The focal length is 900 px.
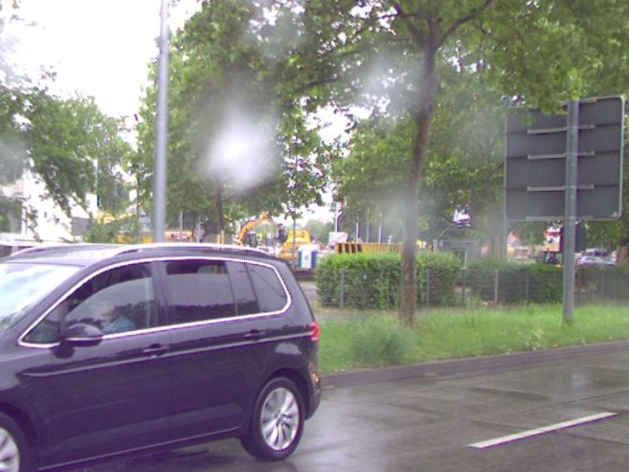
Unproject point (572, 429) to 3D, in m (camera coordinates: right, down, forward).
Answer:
(2.33, 1.75, 9.27)

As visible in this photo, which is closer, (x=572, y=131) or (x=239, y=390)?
(x=239, y=390)

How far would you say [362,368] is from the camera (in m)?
12.5

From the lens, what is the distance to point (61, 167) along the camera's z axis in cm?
2526

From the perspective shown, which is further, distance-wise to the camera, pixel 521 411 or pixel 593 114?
pixel 593 114

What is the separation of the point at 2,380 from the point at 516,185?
19945 mm

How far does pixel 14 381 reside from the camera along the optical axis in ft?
16.7

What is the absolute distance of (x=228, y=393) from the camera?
6.62 metres

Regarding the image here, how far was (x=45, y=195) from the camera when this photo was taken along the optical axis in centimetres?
2477

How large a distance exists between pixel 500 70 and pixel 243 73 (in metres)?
6.52

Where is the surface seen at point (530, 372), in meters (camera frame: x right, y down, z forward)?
(3.02, 1.93, 14.27)

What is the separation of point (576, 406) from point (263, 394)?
16.5 ft

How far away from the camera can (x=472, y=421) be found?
9482 millimetres

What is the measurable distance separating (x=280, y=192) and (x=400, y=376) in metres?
30.8

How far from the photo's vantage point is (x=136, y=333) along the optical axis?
234 inches

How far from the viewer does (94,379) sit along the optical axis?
5502mm

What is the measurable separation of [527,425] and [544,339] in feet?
26.6

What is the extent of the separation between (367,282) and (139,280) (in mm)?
23806

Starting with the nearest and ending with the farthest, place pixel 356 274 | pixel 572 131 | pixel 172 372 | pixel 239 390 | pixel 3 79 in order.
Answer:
pixel 172 372, pixel 239 390, pixel 572 131, pixel 3 79, pixel 356 274

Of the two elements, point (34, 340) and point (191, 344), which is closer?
point (34, 340)

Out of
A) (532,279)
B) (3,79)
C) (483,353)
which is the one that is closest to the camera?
(483,353)

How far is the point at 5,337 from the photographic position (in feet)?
17.1

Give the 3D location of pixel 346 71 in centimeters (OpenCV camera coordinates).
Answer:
(59, -329, 1955)
